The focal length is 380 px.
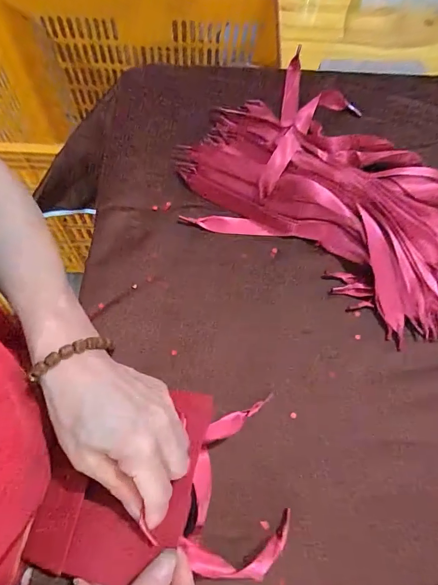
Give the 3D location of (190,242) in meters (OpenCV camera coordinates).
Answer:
(-0.031, -0.052, 0.405)

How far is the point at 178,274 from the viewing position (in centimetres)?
39.0

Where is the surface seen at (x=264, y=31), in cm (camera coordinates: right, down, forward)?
(9.9, -56.7, 86.6)

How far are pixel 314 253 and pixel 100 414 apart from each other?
0.273m

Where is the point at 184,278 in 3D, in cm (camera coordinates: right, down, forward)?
(-3.6, -1.3, 38.7)

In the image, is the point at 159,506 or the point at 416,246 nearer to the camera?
the point at 159,506

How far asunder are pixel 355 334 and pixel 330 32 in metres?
0.589

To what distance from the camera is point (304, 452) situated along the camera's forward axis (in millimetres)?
324

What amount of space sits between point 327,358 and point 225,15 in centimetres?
84.2

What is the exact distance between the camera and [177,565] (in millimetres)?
235

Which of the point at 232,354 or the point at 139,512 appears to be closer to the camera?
the point at 139,512

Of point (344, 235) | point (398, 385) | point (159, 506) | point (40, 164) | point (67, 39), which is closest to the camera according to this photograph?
point (159, 506)

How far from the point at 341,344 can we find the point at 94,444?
9.65 inches

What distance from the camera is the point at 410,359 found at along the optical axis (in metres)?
0.365

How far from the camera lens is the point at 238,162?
418mm

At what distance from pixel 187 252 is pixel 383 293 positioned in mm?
202

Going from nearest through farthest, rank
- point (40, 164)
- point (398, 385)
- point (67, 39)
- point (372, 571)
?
point (372, 571) < point (398, 385) < point (40, 164) < point (67, 39)

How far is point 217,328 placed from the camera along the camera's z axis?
36.6 cm

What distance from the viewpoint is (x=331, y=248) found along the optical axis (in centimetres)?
40.0

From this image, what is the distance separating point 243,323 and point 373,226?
0.163m

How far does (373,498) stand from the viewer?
311 mm

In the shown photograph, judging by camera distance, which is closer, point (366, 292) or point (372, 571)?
point (372, 571)

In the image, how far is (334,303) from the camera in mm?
384
